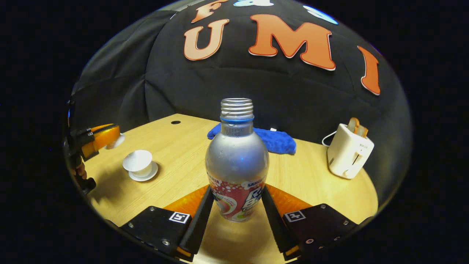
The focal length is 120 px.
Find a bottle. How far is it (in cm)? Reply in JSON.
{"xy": [236, 155], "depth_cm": 8.7}
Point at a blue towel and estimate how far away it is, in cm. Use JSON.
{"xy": [279, 142], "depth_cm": 43.6}
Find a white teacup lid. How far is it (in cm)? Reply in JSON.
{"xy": [144, 158], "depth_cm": 23.7}
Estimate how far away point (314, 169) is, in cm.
31.0
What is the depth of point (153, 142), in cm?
40.9
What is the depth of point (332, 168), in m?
0.281
